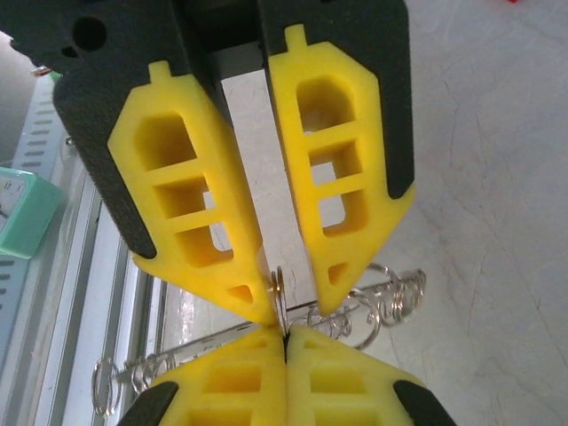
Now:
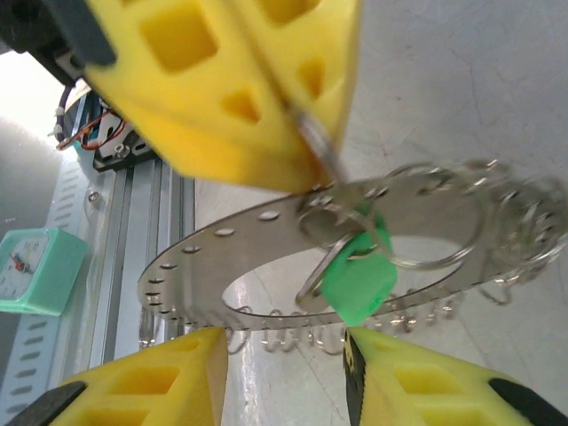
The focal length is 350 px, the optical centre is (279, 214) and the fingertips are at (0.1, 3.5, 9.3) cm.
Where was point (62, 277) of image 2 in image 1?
[36, 223]
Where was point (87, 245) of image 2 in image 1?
[62, 192]
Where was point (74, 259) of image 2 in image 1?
[48, 207]
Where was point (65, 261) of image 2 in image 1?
[40, 208]
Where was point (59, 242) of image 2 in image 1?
[36, 189]
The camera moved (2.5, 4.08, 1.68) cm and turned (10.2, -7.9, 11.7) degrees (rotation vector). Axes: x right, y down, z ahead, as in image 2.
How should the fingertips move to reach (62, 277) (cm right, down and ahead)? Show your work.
Same point in image 1: (36, 223)
Lens distortion: small
Corrected for the turn = (36, 223) rotated by (-10.2, 7.9, -11.7) degrees = (108, 325)
Disparity in y = 325 - 277 = 48 px
Pixels from centre = 325 - 214 = 111 px
Depth = (focal length · move down - pixels from centre · move ahead) / disparity = (350 · 4.08 - 111 · 1.68) / 48 = (1428 - 186.48) / 48 = 1241.52 / 48 = 25.9 cm
Right of the camera ≈ -16.3 cm
Down from the camera ≈ 4.7 cm
From the fingertips = (right, down, depth) - fingertips = (-16.3, 4.7, 25.9) - (0.1, 3.5, 9.3) = (-16.4, 1.2, 16.6) cm
If I closed now, would that point be between the fingertips? no
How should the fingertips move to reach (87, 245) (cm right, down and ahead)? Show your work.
Same point in image 1: (62, 192)
Lens distortion: small
Corrected for the turn = (62, 192) rotated by (-10.2, 7.9, -11.7) degrees = (127, 291)
Disparity in y = 291 - 245 = 46 px
Pixels from centre = 291 - 214 = 77 px
Depth = (focal length · move down - pixels from centre · move ahead) / disparity = (350 · 4.08 - 77 · 1.68) / 46 = (1428 - 129.36) / 46 = 1298.64 / 46 = 28.2 cm
Right of the camera ≈ -15.6 cm
Down from the camera ≈ 2.6 cm
From the fingertips = (right, down, depth) - fingertips = (-15.6, 2.6, 28.2) - (0.1, 3.5, 9.3) = (-15.7, -0.9, 18.9) cm
If I closed now, would that point be between the fingertips? no
